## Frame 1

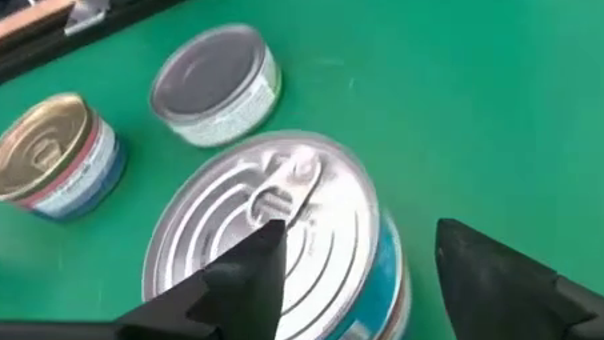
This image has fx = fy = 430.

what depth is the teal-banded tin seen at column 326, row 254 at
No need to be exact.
133 millimeters.
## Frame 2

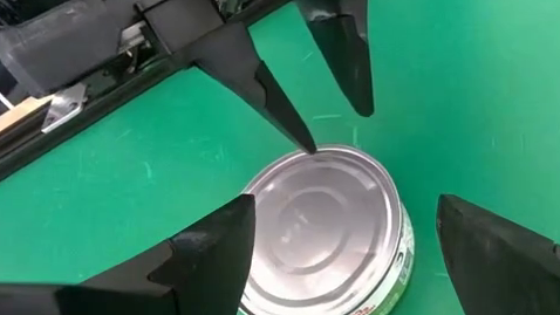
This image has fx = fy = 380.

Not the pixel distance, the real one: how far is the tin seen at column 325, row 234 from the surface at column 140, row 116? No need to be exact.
271 millimeters.
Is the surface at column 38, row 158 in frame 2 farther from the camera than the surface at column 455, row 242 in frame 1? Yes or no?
Yes.
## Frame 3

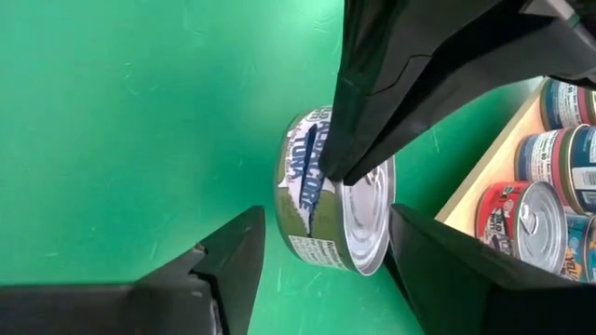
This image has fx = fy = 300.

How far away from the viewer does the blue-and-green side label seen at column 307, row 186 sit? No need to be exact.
118 millimeters.
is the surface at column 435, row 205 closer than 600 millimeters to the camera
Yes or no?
Yes.
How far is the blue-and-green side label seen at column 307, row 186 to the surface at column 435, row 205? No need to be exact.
220 millimeters.
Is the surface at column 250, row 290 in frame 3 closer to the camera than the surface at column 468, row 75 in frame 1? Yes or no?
Yes.
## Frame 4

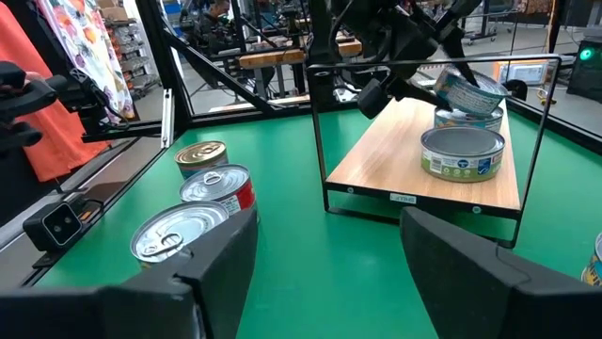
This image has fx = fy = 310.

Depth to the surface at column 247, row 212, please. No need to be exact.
97 millimeters.
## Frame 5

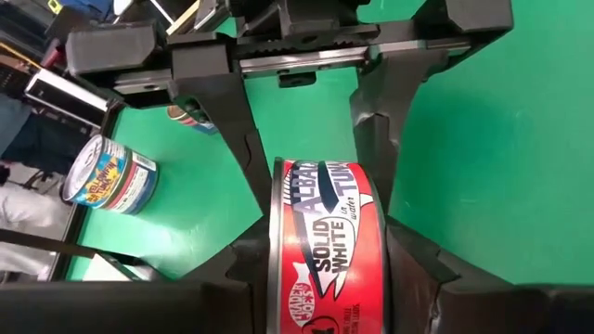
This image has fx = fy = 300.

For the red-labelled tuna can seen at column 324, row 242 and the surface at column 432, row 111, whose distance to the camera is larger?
The surface at column 432, row 111.
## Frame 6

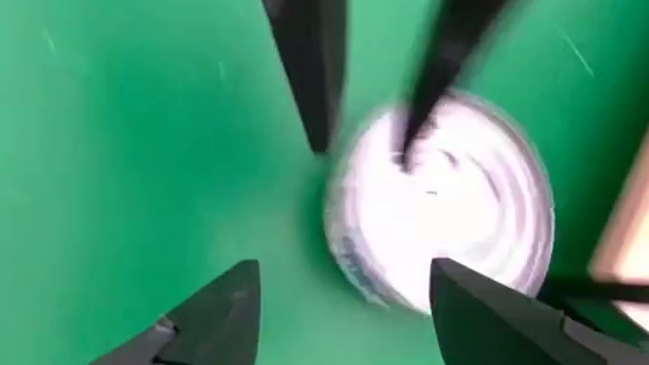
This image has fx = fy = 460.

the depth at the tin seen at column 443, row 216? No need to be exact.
167 millimeters.
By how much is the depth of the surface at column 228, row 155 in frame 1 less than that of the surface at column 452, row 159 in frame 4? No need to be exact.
144 millimeters.
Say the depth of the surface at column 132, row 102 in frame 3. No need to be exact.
173 millimeters.
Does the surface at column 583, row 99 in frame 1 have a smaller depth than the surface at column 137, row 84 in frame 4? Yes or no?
Yes.
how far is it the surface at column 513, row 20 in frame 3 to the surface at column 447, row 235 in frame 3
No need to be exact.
57 millimeters.
